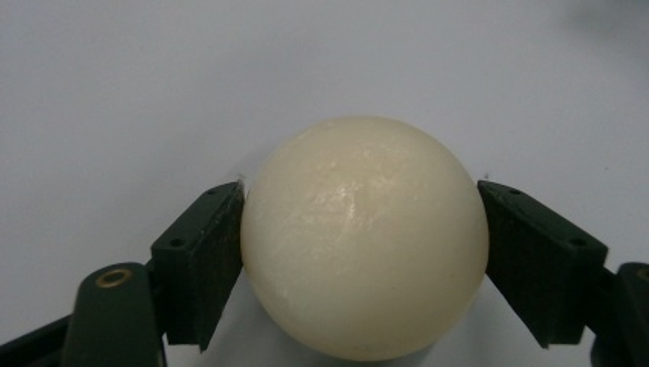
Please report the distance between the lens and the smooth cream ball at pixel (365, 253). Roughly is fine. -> 3 in
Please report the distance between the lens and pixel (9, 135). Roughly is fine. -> 5 in
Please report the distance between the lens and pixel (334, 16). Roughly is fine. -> 6 in
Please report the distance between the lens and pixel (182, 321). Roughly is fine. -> 3 in
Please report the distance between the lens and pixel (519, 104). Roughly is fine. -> 5 in
